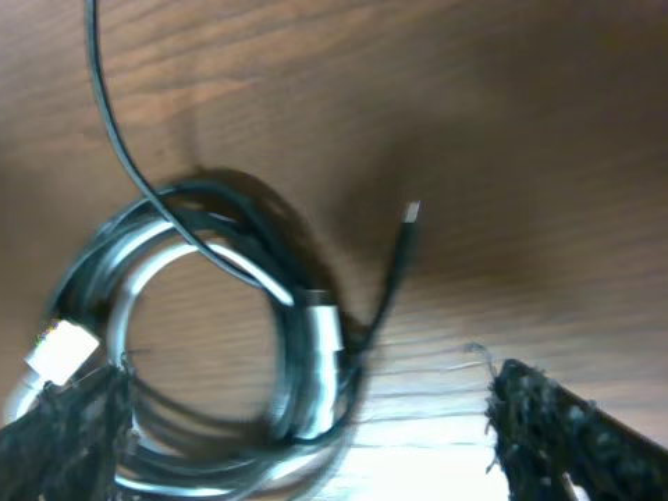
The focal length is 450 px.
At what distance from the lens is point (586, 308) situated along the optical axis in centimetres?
16.3

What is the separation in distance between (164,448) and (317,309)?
10.8 centimetres

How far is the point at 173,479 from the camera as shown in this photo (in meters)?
0.194

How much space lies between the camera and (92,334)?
0.196m

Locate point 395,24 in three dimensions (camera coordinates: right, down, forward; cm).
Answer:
(2.6, -9.5, 19.2)

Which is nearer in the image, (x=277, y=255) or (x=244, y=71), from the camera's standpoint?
(x=277, y=255)

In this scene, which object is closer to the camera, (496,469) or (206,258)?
(496,469)

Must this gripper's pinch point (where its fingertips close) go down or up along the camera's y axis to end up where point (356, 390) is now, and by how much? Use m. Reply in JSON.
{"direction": "down", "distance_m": 0.022}

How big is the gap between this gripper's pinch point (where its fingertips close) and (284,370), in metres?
0.094

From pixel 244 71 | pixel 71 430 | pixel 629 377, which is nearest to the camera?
pixel 71 430

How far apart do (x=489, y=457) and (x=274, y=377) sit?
0.290ft

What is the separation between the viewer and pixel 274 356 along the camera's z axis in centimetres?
19.5

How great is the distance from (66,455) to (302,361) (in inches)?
4.22

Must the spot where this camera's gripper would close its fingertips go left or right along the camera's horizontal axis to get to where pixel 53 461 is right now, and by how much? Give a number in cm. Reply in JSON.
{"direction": "left", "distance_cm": 4.0}

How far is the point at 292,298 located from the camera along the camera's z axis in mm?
180

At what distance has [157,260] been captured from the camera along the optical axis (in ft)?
0.705

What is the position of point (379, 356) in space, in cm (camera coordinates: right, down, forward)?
(1.8, 4.2, 18.2)

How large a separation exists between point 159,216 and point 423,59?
13.5cm

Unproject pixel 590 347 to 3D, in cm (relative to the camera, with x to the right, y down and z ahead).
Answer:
(8.8, 3.3, 16.2)

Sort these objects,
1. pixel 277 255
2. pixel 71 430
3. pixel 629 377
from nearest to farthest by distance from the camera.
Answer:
pixel 71 430
pixel 629 377
pixel 277 255

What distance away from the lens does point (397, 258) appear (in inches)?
7.23

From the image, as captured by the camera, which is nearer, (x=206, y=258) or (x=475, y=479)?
(x=475, y=479)

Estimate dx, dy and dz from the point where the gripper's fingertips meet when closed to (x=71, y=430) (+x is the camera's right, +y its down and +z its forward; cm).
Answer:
(-3.9, -0.3, -1.9)

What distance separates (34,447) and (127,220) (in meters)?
0.165

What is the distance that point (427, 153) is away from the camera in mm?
184

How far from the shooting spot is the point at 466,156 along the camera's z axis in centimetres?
17.9
